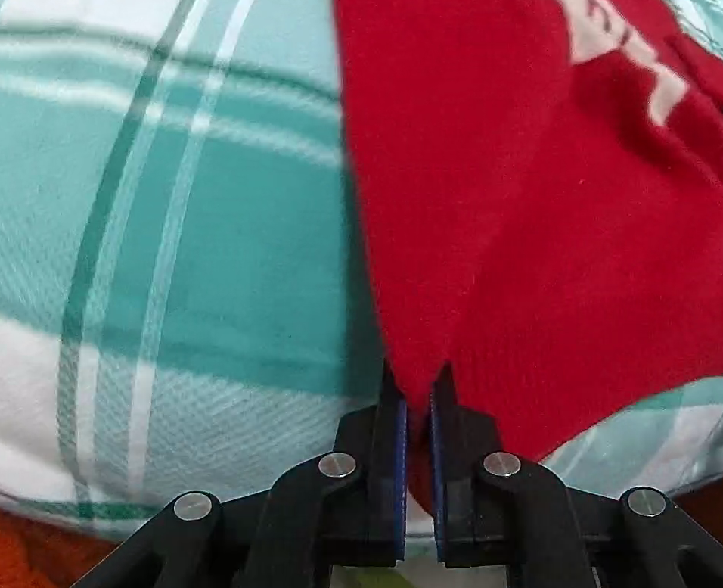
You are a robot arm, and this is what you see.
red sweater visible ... yes
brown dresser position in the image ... not visible
